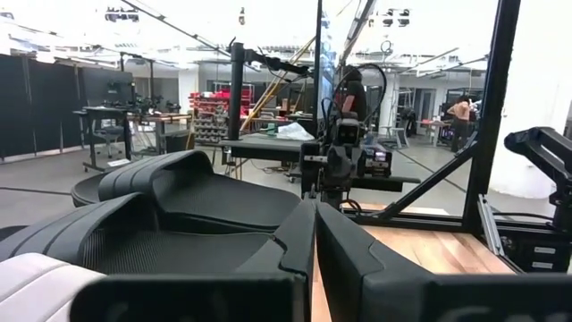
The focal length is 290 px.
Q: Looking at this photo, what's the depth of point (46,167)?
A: 311.5cm.
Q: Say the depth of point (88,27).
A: Around 422.1cm.
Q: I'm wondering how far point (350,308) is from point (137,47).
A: It's about 518.8cm.
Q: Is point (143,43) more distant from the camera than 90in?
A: yes
